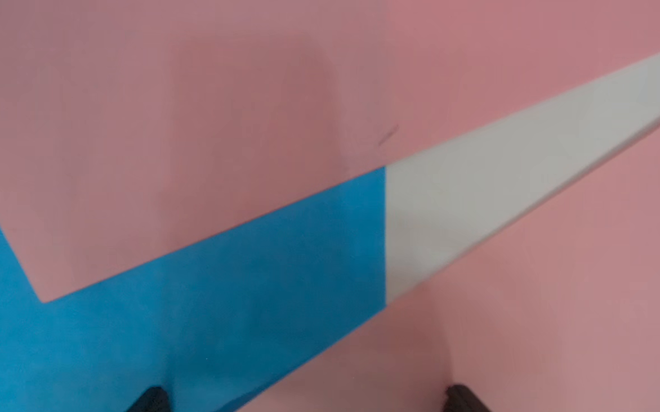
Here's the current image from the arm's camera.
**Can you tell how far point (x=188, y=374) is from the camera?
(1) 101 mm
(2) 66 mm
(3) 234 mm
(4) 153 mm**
1

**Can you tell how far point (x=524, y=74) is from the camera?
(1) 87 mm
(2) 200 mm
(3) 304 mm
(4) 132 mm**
1

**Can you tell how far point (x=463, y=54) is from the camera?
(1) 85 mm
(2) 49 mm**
1

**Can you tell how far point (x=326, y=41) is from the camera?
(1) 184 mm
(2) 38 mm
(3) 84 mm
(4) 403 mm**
3

